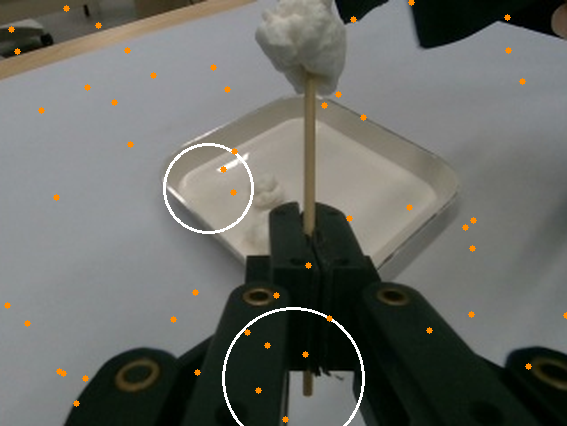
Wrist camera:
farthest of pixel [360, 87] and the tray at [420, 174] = pixel [360, 87]
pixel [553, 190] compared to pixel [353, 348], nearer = pixel [353, 348]
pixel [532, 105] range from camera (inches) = 13.5
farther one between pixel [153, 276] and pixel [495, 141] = pixel [495, 141]
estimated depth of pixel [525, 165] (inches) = 11.3
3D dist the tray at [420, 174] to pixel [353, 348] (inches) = 8.4
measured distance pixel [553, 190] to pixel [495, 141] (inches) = 2.3
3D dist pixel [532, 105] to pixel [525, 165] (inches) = 3.6
